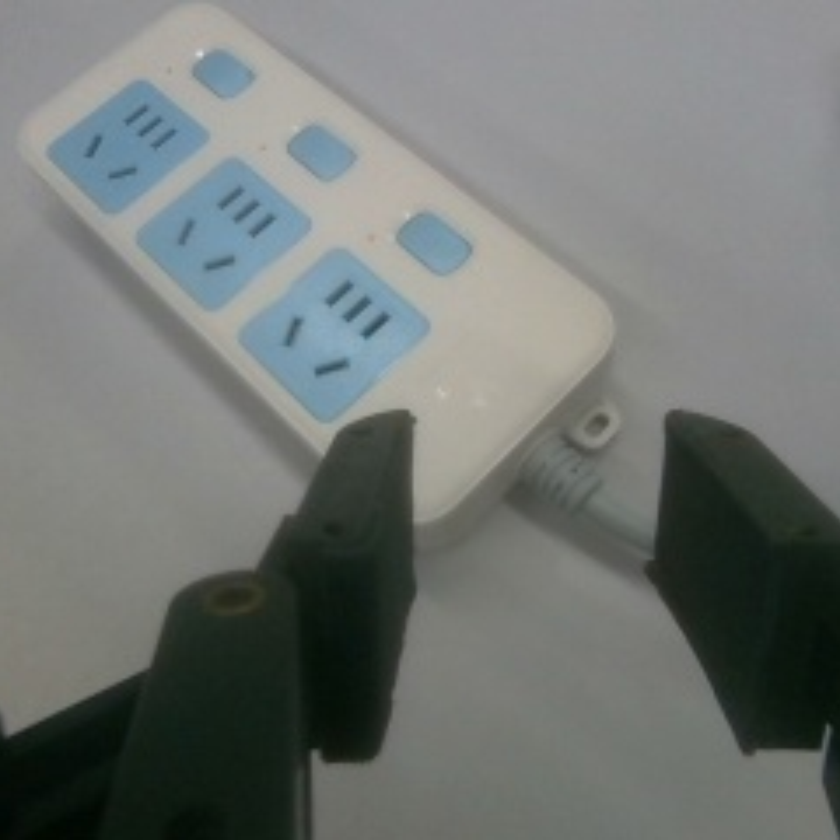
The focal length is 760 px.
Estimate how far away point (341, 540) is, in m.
0.073
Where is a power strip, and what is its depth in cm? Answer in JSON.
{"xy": [309, 264], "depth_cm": 18.5}
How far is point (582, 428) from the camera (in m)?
0.188
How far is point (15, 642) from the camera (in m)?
0.187
